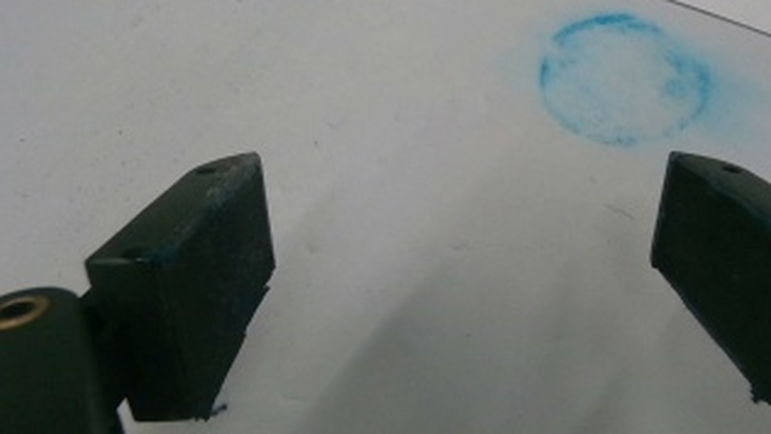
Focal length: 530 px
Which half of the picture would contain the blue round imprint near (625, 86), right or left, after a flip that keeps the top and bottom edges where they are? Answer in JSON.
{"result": "left"}
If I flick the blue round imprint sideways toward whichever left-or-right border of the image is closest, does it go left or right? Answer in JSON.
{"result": "right"}
